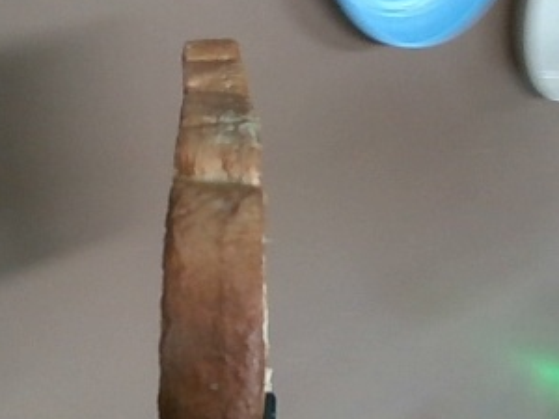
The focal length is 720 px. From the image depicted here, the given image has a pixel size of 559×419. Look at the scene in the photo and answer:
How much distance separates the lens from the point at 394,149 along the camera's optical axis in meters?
0.565

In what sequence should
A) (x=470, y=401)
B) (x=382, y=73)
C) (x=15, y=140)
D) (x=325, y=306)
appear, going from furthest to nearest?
(x=470, y=401), (x=325, y=306), (x=382, y=73), (x=15, y=140)

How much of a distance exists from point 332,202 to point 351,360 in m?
0.167

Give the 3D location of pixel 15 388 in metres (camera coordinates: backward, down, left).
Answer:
(-0.423, 0.103, 0.153)

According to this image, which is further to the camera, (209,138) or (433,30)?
(433,30)

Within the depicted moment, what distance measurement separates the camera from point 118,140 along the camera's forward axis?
0.403 meters

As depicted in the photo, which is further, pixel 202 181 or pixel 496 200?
pixel 496 200

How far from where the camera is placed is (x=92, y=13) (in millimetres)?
364

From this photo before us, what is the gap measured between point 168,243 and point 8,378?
0.330 m

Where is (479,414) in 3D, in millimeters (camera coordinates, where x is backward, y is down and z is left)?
(-851, 235, -231)

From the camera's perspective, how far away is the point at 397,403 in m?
0.718

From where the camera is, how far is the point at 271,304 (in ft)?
1.827

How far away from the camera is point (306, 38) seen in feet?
1.523

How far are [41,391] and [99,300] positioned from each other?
0.064 m

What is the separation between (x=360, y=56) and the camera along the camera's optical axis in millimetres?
503

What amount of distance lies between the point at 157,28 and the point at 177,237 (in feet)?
0.941

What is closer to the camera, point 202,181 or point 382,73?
point 202,181

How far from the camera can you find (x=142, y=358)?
0.478 m

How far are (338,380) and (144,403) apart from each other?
199 millimetres

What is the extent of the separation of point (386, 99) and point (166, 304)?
433mm

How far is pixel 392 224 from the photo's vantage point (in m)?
0.600

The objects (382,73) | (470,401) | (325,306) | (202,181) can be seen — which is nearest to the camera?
(202,181)

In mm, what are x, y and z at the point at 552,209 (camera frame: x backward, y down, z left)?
(-779, -1, -293)
